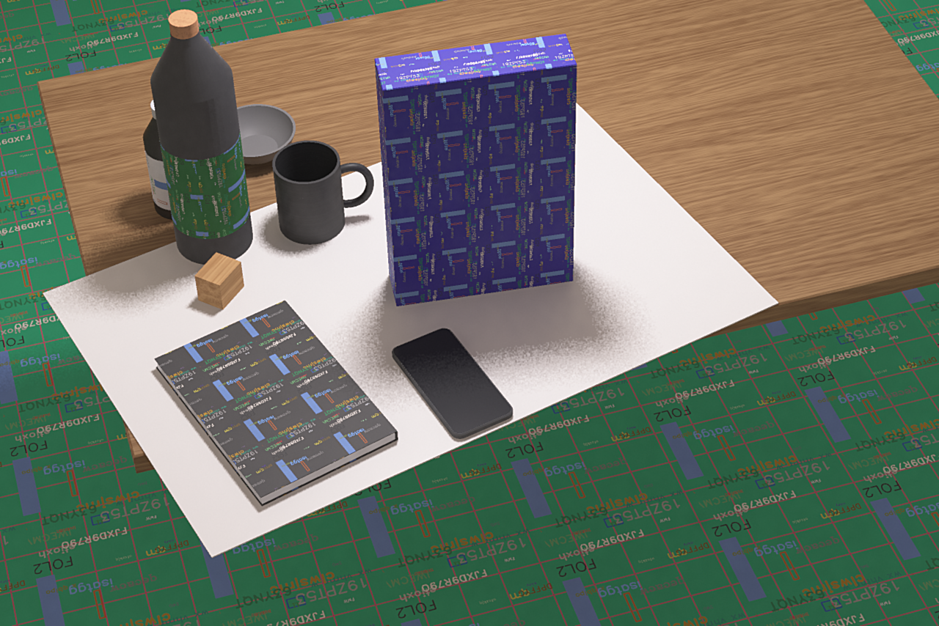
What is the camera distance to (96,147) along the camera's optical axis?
2515 mm

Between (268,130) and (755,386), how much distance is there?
3.255 ft

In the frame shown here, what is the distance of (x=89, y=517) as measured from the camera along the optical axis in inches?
118.32

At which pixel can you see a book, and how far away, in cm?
(275, 402), 218.4 cm

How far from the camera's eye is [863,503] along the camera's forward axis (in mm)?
2992

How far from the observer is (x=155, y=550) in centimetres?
296.0

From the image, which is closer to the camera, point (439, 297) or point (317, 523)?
point (439, 297)

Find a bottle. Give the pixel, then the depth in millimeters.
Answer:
(201, 145), 2237 millimeters

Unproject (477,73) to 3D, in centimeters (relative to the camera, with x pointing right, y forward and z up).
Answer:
(0.9, 210.7, 24.2)

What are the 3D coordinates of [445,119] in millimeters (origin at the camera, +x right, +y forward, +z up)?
(-24, 2132, 198)

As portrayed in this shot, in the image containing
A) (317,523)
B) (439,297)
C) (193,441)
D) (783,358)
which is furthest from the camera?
(783,358)

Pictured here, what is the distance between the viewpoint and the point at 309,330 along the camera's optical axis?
2.26 metres

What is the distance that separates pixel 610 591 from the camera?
2889mm

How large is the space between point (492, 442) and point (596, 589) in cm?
31.2

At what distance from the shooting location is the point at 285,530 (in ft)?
9.78

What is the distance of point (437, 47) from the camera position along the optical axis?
264.3 centimetres

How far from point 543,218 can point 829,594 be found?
898 millimetres

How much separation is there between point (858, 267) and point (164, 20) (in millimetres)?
1894

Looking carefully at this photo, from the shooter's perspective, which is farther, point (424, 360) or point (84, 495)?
point (84, 495)
